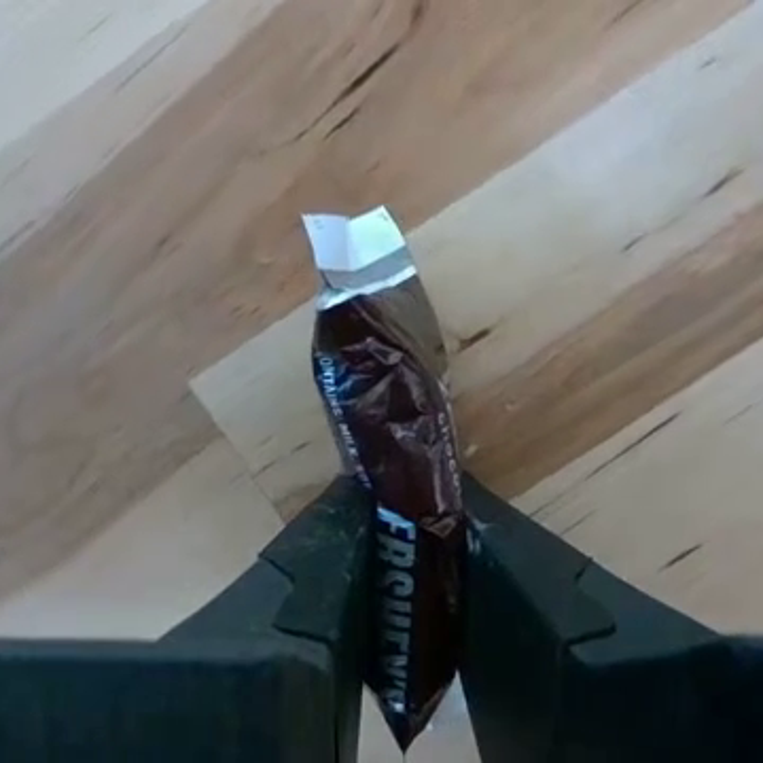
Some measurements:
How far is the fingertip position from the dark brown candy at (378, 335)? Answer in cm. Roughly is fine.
About 4 centimeters from the dark brown candy at (378, 335).
